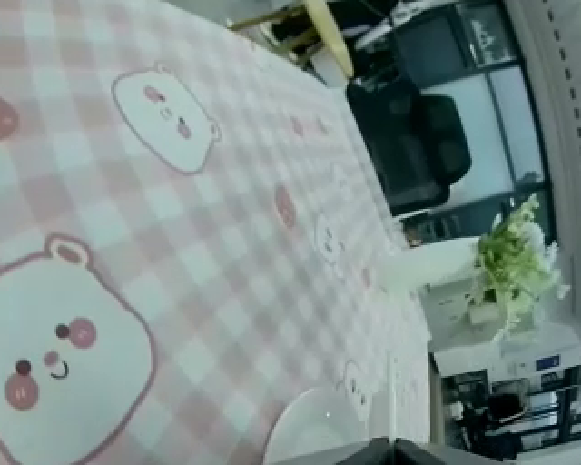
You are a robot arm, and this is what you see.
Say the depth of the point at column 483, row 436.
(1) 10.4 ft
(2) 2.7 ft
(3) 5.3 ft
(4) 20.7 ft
(1)

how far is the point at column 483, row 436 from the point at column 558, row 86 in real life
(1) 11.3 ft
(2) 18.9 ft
(2)

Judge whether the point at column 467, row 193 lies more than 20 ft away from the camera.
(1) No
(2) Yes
(1)

